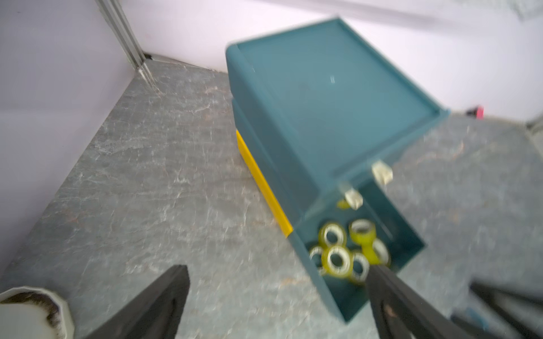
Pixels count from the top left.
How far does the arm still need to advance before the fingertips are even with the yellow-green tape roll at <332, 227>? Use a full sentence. The remaining forward travel before the fingers are even with the yellow-green tape roll at <332, 227> is 8.1 in.
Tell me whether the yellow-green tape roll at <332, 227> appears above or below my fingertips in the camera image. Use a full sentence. The yellow-green tape roll at <332, 227> appears above the fingertips in the camera image.
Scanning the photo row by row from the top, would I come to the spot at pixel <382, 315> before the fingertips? No.
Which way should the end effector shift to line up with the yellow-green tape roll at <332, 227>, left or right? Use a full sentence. To center on the yellow-green tape roll at <332, 227>, the arm must translate right.
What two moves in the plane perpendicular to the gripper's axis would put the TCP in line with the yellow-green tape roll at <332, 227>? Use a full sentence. The alignment correction needed for the yellow-green tape roll at <332, 227> in the end effector's frame is 4.3 in to the right and 6.6 in down.
